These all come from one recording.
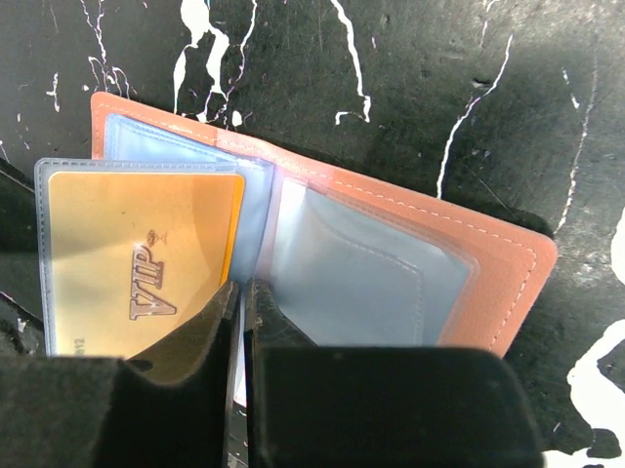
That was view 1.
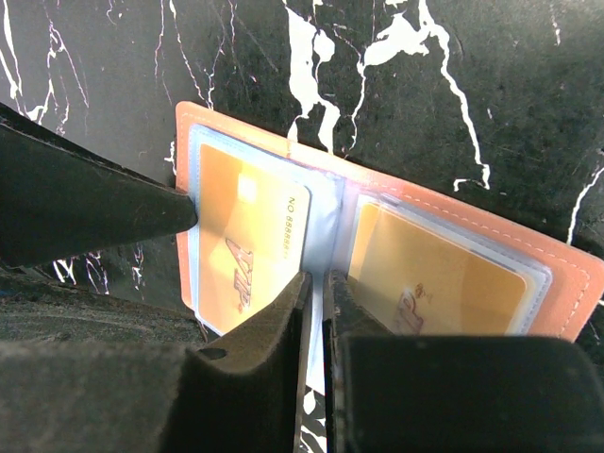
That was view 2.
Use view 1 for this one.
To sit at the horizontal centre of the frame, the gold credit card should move right.
